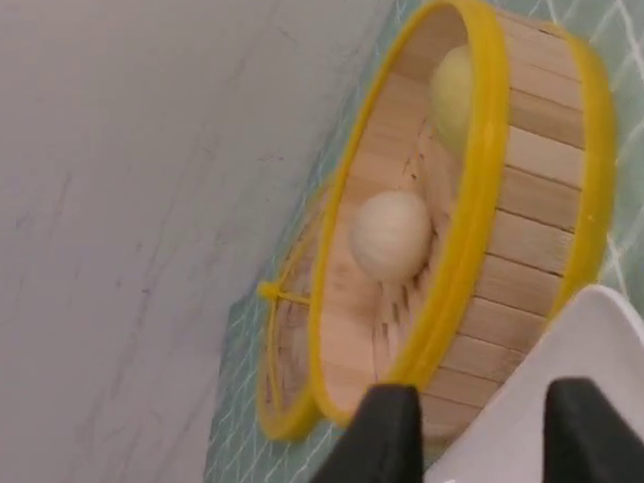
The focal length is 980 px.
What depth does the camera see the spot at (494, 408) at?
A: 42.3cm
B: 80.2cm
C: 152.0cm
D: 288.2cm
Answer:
A
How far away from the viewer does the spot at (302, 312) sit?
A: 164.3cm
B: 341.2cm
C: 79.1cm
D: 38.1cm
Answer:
C
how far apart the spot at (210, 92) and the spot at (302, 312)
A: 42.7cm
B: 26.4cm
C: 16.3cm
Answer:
B
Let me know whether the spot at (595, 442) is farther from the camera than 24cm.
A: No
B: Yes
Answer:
A
